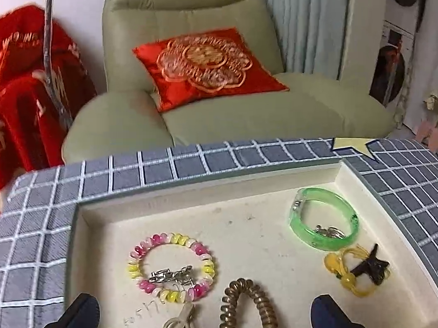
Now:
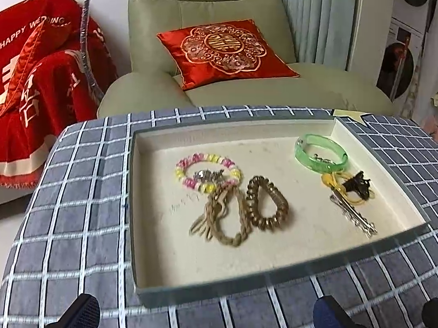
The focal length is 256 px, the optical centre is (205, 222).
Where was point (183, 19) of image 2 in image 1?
[161, 30]
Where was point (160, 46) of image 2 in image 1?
[136, 62]
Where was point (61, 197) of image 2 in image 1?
[2, 293]
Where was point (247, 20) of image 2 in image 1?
[230, 29]
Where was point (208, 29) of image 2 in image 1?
[187, 41]
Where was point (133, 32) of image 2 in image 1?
[107, 47]
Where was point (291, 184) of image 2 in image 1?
[284, 276]
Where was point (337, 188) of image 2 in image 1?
[345, 278]
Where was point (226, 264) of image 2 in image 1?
out of view
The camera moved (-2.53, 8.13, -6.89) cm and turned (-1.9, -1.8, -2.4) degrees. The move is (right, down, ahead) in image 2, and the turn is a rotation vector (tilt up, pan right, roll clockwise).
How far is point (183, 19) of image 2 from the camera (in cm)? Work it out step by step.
Match in image 1: (161, 30)
Lens distortion: too large to triangulate
Estimated depth ≈ 83.5 cm
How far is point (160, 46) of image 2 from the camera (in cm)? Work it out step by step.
Match in image 1: (136, 62)
Lens distortion: too large to triangulate
Estimated depth ≈ 85.2 cm
